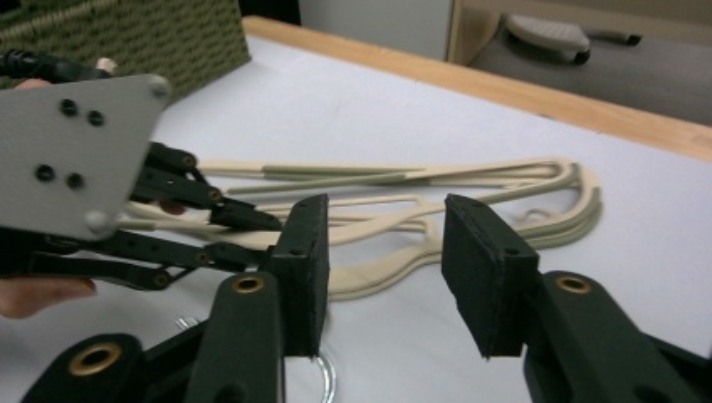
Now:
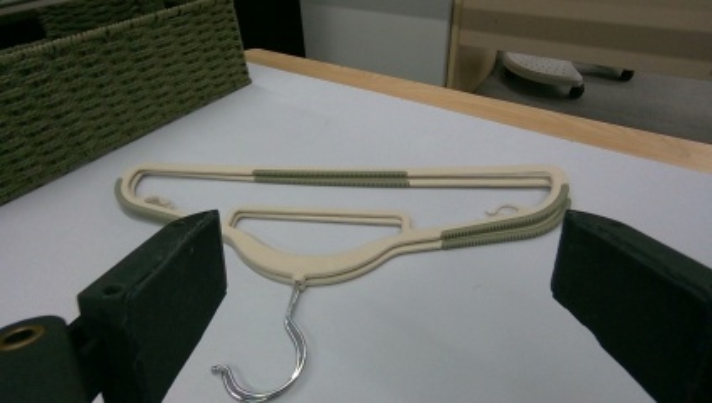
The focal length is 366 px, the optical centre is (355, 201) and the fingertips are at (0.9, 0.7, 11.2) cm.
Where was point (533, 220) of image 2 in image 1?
[564, 228]
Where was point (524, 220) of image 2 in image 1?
[556, 229]
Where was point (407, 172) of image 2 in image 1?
[427, 169]
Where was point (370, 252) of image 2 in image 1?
[395, 264]
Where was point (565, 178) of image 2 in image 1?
[595, 179]
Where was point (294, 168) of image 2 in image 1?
[307, 164]
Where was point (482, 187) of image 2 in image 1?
[508, 187]
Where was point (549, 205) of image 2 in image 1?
[582, 211]
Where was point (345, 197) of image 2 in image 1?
[363, 198]
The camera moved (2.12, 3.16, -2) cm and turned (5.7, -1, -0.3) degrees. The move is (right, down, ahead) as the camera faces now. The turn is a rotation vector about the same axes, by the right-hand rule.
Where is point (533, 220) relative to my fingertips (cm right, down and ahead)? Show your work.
In image 1: (564, 228)
Lens distortion: small
Without the rotation = (564, 228) rotated by (-5.7, 1, 0.3) degrees = (575, 267)
Shift in y = 267 - 220 = 47 px
Pixels from centre = 267 - 201 = 66 px
Depth = (focal length · move down - pixels from centre · move ahead) / shift = (366 · 3.16 - 66 · (-2)) / 47 = (1156.56 - (-132)) / 47 = 1288.56 / 47 = 27.4 cm
Right of the camera = (x - centre x) · depth / focal length = (533 - 355) · 27.4 / 366 = 13.3 cm
Down from the camera = (y - centre y) · depth / focal length = (220 - 201) · 27.4 / 366 = 1.4 cm
From the fingertips = (right, down, depth) - fingertips = (13.3, 1.4, 27.4) - (0.9, 0.7, 11.2) = (12.4, 0.7, 16.2) cm
Between the fingers? no
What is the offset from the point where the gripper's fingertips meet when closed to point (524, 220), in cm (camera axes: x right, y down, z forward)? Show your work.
In image 1: (556, 229)
Lens distortion: small
Without the rotation = (556, 229) rotated by (-5.7, 1, 0.3) degrees = (567, 268)
Shift in y = 268 - 220 = 48 px
Pixels from centre = 268 - 201 = 67 px
Depth = (focal length · move down - pixels from centre · move ahead) / shift = (366 · 3.16 - 67 · (-2)) / 48 = (1156.56 - (-134)) / 48 = 1290.56 / 48 = 26.9 cm
Right of the camera = (x - centre x) · depth / focal length = (524 - 355) · 26.9 / 366 = 12.4 cm
Down from the camera = (y - centre y) · depth / focal length = (220 - 201) · 26.9 / 366 = 1.4 cm
From the fingertips = (right, down, depth) - fingertips = (12.4, 1.4, 26.9) - (0.9, 0.7, 11.2) = (11.5, 0.7, 15.7) cm
Between the fingers? no
